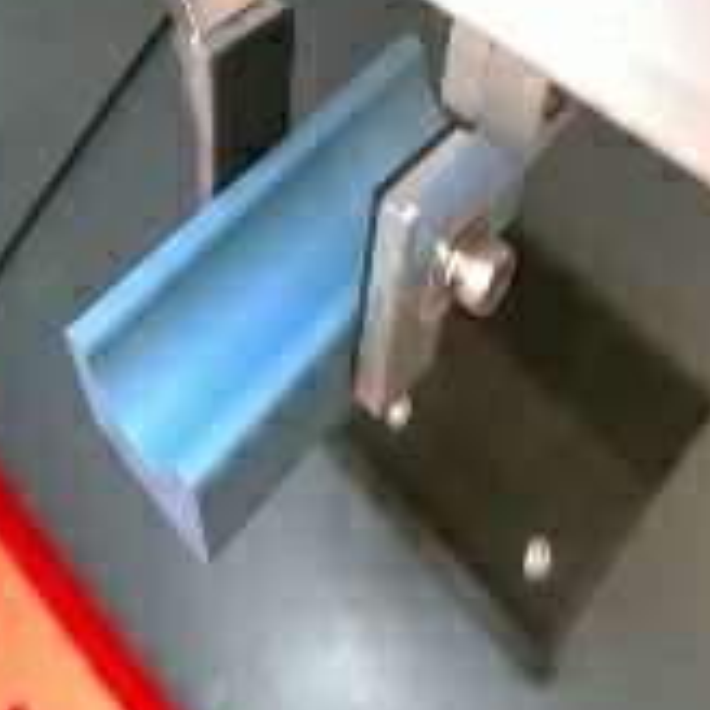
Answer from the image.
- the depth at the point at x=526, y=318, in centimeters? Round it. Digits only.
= 30
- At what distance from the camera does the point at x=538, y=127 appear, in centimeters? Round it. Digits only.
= 11
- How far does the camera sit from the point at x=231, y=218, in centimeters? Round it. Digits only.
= 14
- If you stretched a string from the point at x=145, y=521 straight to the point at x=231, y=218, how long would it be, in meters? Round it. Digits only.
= 0.23
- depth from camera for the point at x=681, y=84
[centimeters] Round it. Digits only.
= 7
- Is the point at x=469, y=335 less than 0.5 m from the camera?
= Yes
